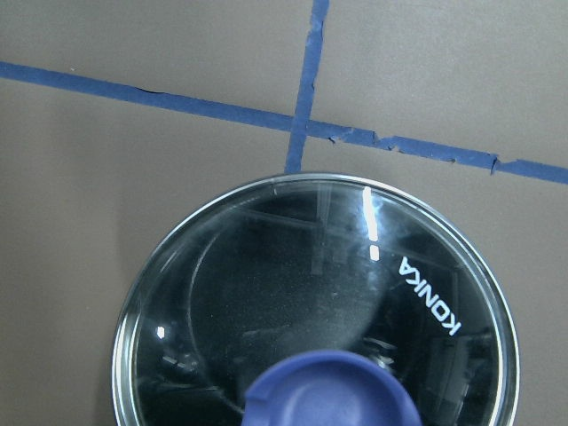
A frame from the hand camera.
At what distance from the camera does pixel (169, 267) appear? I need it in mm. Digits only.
219

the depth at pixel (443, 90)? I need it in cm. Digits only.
26.1

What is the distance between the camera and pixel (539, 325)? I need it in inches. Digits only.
10.7

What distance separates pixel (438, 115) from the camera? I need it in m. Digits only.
0.262

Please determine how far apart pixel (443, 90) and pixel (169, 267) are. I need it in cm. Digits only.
19.8

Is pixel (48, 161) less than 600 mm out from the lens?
Yes

